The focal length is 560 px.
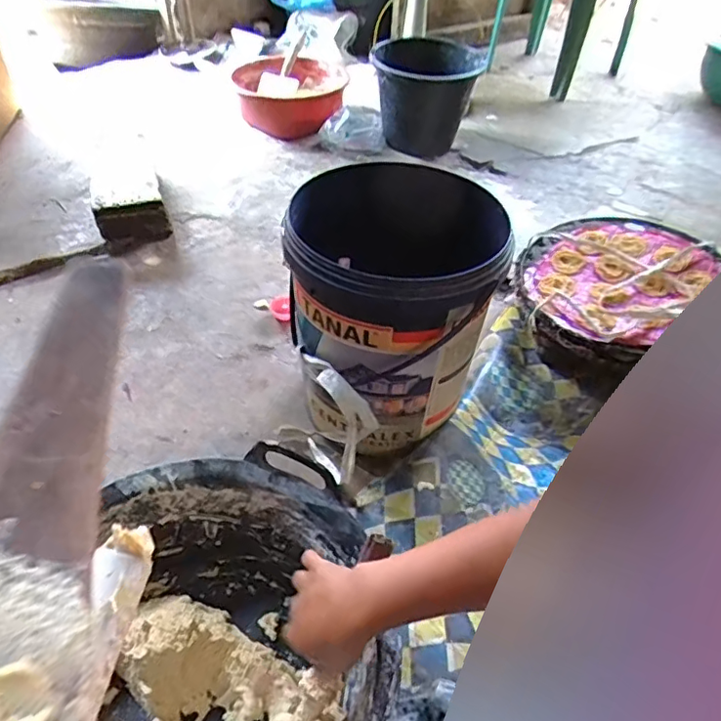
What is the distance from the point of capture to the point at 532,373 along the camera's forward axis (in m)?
1.07

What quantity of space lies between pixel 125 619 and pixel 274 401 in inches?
27.00

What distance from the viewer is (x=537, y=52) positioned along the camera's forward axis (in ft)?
6.80

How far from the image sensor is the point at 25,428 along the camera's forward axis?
165 mm

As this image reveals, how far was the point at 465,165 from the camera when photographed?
1665 millimetres

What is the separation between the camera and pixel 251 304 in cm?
118.0

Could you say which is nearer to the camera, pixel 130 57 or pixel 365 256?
pixel 365 256

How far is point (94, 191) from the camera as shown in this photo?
4.260ft

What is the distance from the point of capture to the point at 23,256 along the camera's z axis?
47.78 inches

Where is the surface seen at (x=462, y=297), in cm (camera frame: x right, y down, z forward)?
(12.4, -7.6, 68.1)

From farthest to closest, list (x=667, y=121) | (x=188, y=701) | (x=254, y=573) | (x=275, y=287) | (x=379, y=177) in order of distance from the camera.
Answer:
(x=667, y=121) → (x=275, y=287) → (x=379, y=177) → (x=254, y=573) → (x=188, y=701)

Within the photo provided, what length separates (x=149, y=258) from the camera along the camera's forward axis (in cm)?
127.6

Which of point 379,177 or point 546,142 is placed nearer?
point 379,177

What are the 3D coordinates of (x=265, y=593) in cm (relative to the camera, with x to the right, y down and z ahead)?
(-12.5, 30.7, 73.9)

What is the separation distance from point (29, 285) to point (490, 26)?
1.75 meters

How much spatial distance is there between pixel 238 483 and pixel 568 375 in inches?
26.25

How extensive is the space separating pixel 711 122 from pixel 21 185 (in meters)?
2.02

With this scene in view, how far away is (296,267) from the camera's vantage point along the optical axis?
0.71 m

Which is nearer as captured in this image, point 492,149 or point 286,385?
point 286,385

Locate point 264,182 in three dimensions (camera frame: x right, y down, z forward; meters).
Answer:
(-0.267, -0.494, 1.554)

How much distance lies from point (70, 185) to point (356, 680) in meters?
1.42

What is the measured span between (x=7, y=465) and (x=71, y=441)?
0.02m

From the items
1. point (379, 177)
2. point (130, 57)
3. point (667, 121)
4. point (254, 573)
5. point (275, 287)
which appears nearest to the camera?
point (254, 573)
